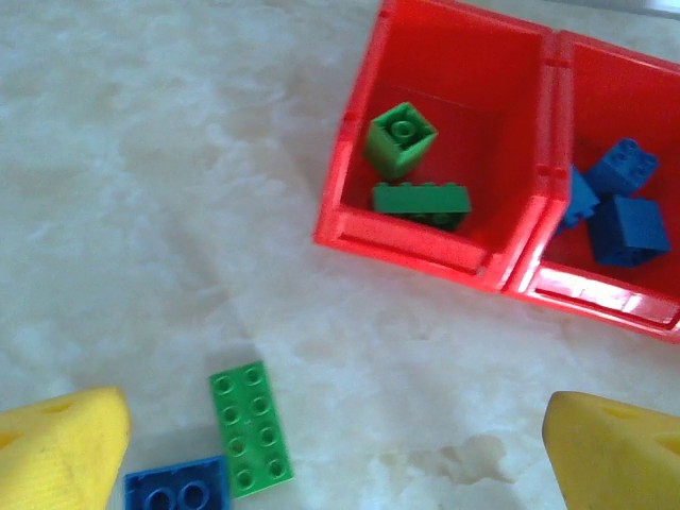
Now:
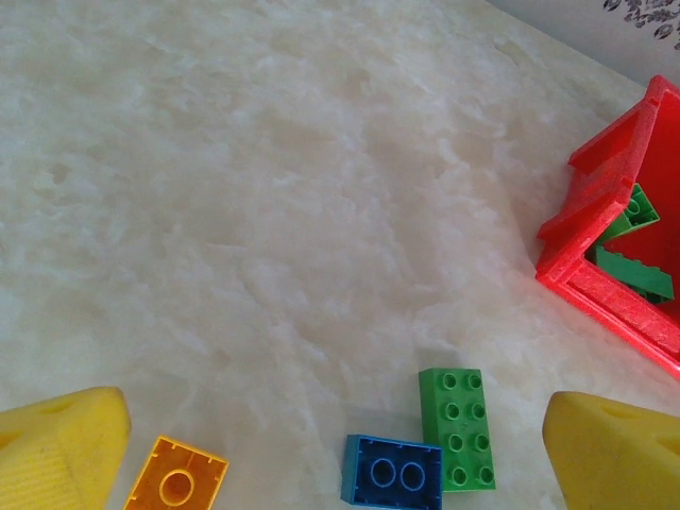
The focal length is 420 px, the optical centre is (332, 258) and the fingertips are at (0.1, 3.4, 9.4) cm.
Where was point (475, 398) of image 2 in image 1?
[257, 393]
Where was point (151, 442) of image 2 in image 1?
out of view
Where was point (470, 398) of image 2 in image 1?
[250, 395]
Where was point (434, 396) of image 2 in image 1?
[218, 403]
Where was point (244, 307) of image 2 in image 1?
[10, 379]
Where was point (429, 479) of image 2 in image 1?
[213, 493]
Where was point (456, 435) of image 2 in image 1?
[236, 439]
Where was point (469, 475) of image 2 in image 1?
[257, 475]
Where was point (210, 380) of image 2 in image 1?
out of view
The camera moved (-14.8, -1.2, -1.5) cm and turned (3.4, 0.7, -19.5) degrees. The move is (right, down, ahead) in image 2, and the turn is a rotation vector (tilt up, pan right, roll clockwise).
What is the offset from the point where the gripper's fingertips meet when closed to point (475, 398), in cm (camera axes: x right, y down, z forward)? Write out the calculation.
In image 1: (257, 393)
Lens distortion: small
Without the rotation = (257, 393) rotated by (-3.4, -0.7, 19.5) degrees = (204, 386)
Parallax in x = 204 − 475 = -271 px
Pixels from centre = 204 − 332 = -128 px
Depth = (focal length × move right − pixels from centre × move ahead) / parallax = (420 × (-14.8) − (-128) × (-1.5)) / (-271) = (-6216 − 192) / (-271) = -6408 / (-271) = 23.6 cm
Right of the camera = (x − centre x) × depth / focal length = (475 − 332) × 23.6 / 420 = 8.0 cm
Down from the camera = (y − centre y) × depth / focal length = (398 − 258) × 23.6 / 420 = 7.9 cm
From the fingertips = (right, down, depth) − fingertips = (8.0, 7.9, 23.6) − (0.1, 3.4, 9.4) = (7.9, 4.5, 14.2) cm
Between the fingers? no
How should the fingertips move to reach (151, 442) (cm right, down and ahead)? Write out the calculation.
In image 1: out of view, so can't triangulate
Depth by eye ≈ 20.6 cm
Right of the camera = (x − centre x) × depth / focal length = (151 − 332) × 20.6 / 420 = -8.9 cm
Down from the camera = (y − centre y) × depth / focal length = (442 − 258) × 20.6 / 420 = 9.0 cm
From the fingertips = (right, down, depth) − fingertips = (-8.9, 9.0, 20.6) − (0.1, 3.4, 9.4) = (-9.0, 5.6, 11.2) cm
Between the fingers? no
